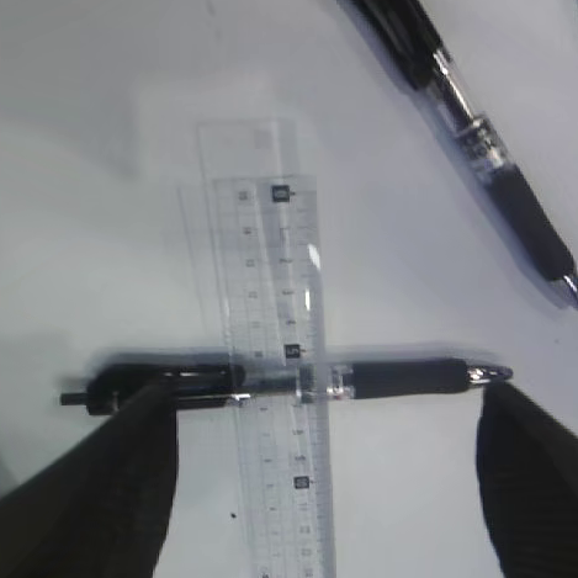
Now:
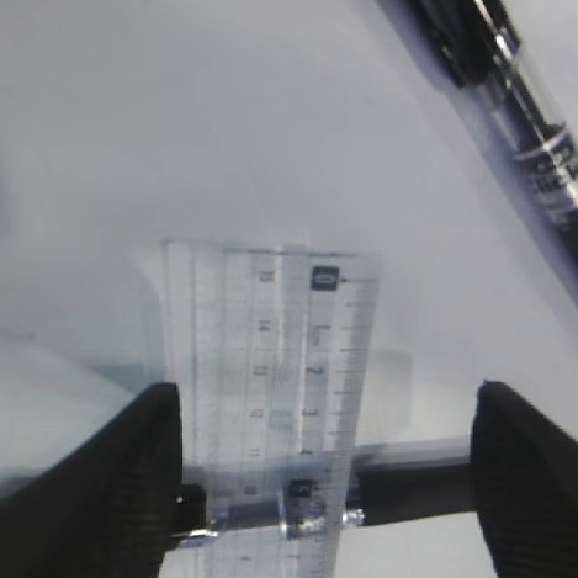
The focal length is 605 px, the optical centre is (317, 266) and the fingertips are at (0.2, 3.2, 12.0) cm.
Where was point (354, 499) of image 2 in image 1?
[349, 380]
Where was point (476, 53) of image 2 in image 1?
[422, 66]
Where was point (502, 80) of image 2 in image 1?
[439, 83]
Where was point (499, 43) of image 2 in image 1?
[436, 59]
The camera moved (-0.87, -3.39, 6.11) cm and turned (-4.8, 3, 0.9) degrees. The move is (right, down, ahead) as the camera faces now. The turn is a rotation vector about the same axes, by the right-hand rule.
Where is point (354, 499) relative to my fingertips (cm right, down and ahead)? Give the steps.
Same point in image 1: (349, 380)
Lens distortion: small
With the camera's turn undone = (349, 380) rotated by (4.8, -3, -0.9) degrees = (318, 328)
Parallax in y = 328 - 499 = -171 px
Pixels from centre = 328 - 266 = 62 px
Depth = (focal length * move down - pixels from centre * move ahead) / parallax = (605 * (-3.39) - 62 * 6.11) / (-171) = (-2050.95 - 378.82) / (-171) = -2429.77 / (-171) = 14.2 cm
Right of the camera = (x - centre x) * depth / focal length = (354 - 317) * 14.2 / 605 = 0.9 cm
Down from the camera = (y - centre y) * depth / focal length = (499 - 266) * 14.2 / 605 = 5.5 cm
Offset = (right, down, depth) - fingertips = (0.9, 5.5, 14.2) - (0.2, 3.2, 12.0) = (0.7, 2.3, 2.2) cm
Is that point where the fingertips would close? no
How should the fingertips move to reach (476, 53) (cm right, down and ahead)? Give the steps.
Same point in image 1: (422, 66)
Lens distortion: small
With the camera's turn undone = (422, 66) rotated by (4.8, -3, -0.9) degrees = (389, 8)
Parallax in x = 389 - 476 = -87 px
Pixels from centre = 389 - 317 = 72 px
Depth = (focal length * move right - pixels from centre * move ahead) / parallax = (605 * (-0.87) - 72 * 6.11) / (-87) = (-526.35 - 439.92) / (-87) = -966.27 / (-87) = 11.1 cm
Right of the camera = (x - centre x) * depth / focal length = (476 - 317) * 11.1 / 605 = 2.9 cm
Down from the camera = (y - centre y) * depth / focal length = (53 - 266) * 11.1 / 605 = -3.9 cm
Offset = (right, down, depth) - fingertips = (2.9, -3.9, 11.1) - (0.2, 3.2, 12.0) = (2.7, -7.1, -0.9) cm
Is that point where the fingertips would close? no
